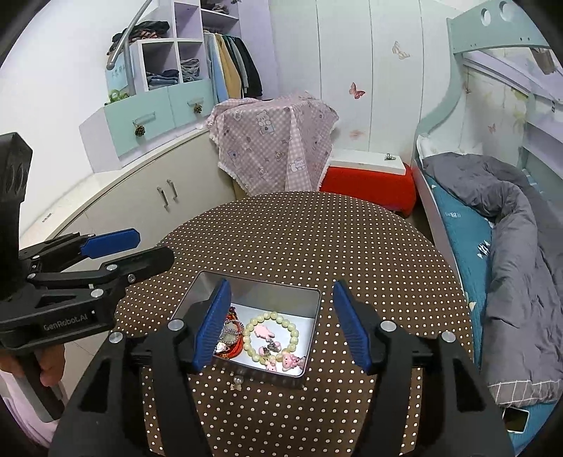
[request] Depth of the spot at pixel (195,281) from the viewer?
[reply] It's roughly 9.0 in from the lens.
[request] Which one is less deep in the scene, the round brown polka-dot table at pixel (316,239) or the open metal tin at pixel (246,288)?
[reply] The open metal tin.
[request] Is the spot at pixel (230,384) out past 18 in from the camera?
[reply] no
[request] Estimate how far from the lens the small pearl earring at pixel (237,381) is.
[reply] About 7.5 in.
[request] Which one is closer up, the spot at pixel (303,184) or the spot at pixel (147,165)?
[reply] Should be the spot at pixel (147,165).
[request] Say the depth of the spot at pixel (202,127).
[reply] About 40.5 in from the camera.
[request] Say the depth of the spot at pixel (453,201).
[reply] I'd say 34.2 in.
[request] Please report the distance between the lens and the spot at pixel (402,90).
[reply] Estimated at 45.2 in.
